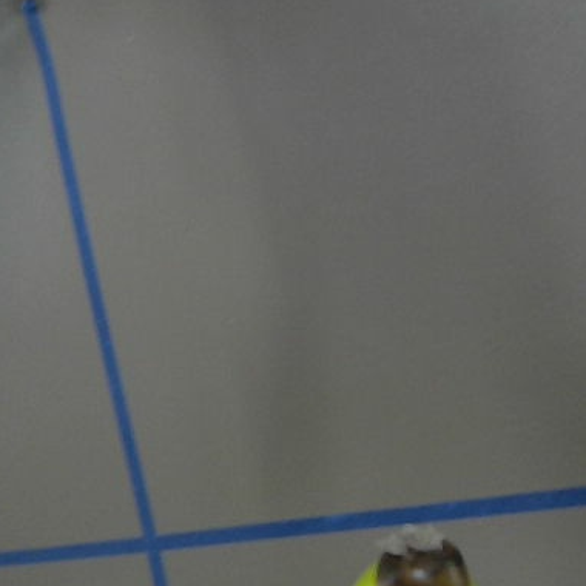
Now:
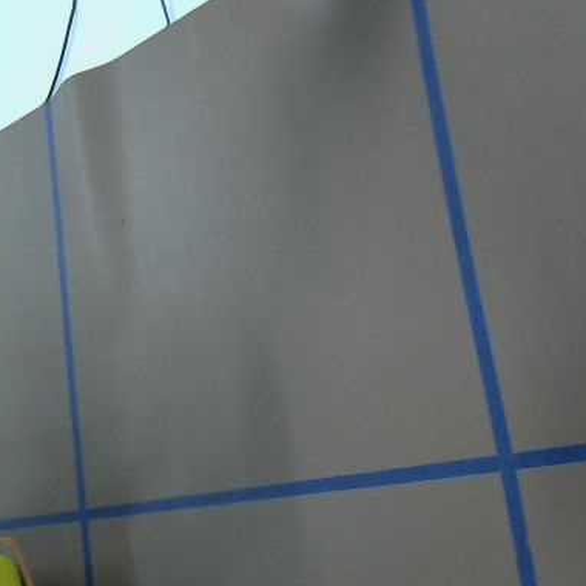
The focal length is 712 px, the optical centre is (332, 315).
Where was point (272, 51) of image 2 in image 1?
out of view
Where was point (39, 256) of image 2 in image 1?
out of view
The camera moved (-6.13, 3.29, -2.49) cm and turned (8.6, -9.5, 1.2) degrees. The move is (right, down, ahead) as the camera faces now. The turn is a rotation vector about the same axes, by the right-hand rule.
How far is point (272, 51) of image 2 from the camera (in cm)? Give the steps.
Match in image 1: out of view, so can't triangulate
Depth by eye: about 54.9 cm
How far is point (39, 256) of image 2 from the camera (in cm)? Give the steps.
Match in image 1: out of view, so can't triangulate
Depth by eye: about 70.0 cm
